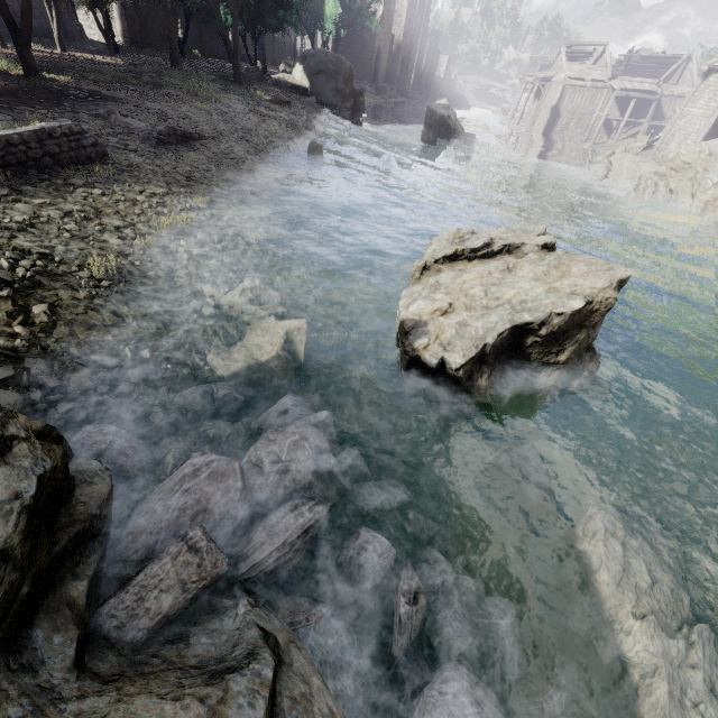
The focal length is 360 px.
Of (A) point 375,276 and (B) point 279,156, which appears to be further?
(B) point 279,156

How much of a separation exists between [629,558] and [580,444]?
7.03 ft

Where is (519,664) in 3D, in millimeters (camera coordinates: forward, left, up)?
(3264, -1464, -2779)

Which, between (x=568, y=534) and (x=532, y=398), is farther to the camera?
(x=532, y=398)

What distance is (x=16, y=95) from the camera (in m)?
8.89

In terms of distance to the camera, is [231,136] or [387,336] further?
[231,136]

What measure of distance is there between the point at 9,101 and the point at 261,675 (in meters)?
12.8

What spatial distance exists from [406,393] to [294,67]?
116 ft

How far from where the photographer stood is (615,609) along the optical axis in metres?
3.46

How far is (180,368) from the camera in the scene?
4871 millimetres

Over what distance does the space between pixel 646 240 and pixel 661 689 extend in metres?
15.8

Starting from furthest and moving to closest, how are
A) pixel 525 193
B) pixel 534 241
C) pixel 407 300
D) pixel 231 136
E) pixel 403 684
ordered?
pixel 525 193 → pixel 231 136 → pixel 534 241 → pixel 407 300 → pixel 403 684

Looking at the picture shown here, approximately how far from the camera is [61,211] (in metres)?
5.97

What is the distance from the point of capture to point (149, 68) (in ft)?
59.2

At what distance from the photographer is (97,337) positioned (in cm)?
441

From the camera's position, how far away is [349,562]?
323 centimetres

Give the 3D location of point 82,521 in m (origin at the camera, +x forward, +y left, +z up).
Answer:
(2.70, 2.08, -1.22)

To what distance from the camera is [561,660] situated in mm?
3508

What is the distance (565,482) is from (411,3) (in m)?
71.2

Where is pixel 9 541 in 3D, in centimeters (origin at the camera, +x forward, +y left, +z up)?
(202, 196, -102)

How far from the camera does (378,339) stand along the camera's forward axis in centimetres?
691

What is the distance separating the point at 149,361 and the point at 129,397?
638mm

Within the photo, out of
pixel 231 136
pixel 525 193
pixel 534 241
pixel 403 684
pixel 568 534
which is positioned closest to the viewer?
pixel 403 684
